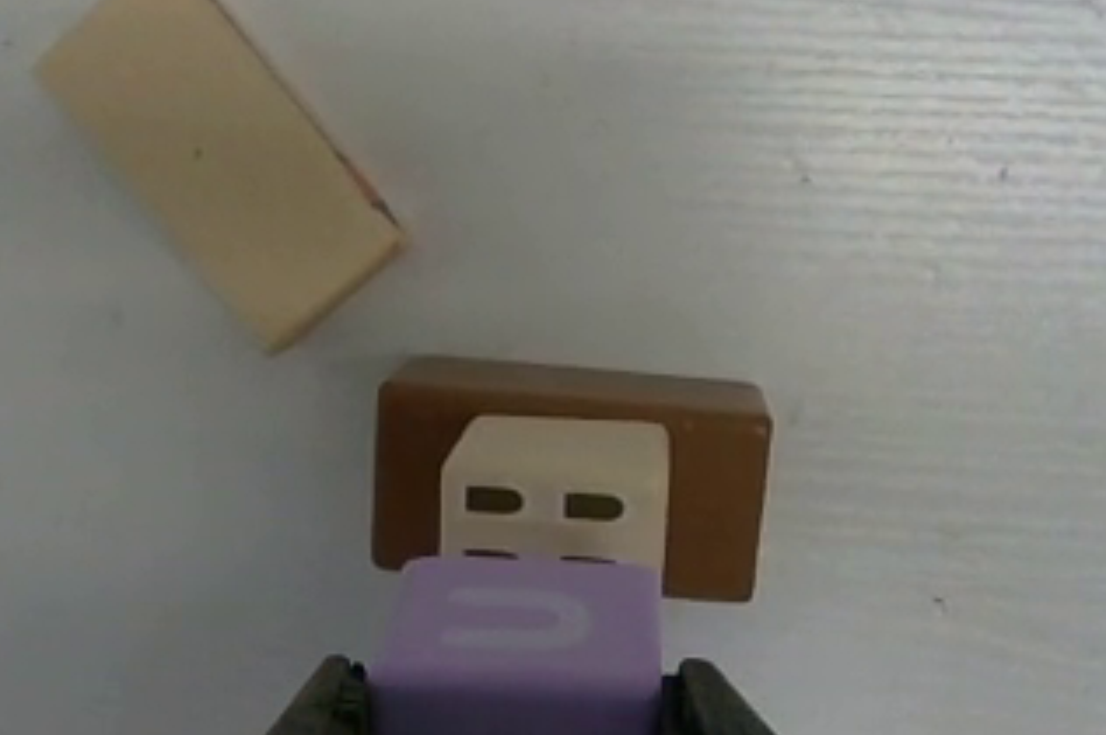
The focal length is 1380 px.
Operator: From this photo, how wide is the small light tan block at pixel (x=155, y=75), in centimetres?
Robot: Approximately 2.8 cm
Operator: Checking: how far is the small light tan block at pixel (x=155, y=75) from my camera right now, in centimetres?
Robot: Approximately 21.5 cm
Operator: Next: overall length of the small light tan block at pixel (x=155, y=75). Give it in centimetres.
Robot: Approximately 5.9 cm
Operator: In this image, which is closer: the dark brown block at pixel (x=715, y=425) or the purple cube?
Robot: The purple cube
